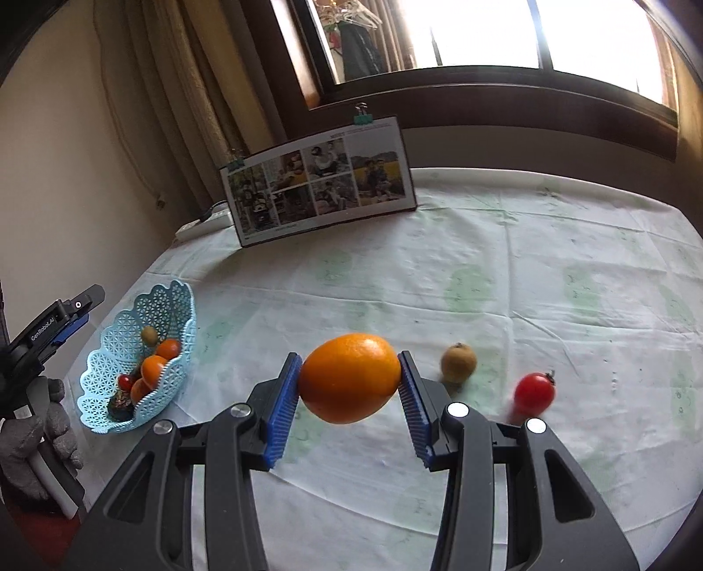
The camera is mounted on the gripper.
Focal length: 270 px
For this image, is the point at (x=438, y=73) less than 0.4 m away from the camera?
no
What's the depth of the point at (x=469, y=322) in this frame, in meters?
around 0.211 m
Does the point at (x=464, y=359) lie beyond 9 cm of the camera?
yes
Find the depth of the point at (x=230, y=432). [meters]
around 0.064 m
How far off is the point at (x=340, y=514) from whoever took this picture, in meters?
around 0.126 m
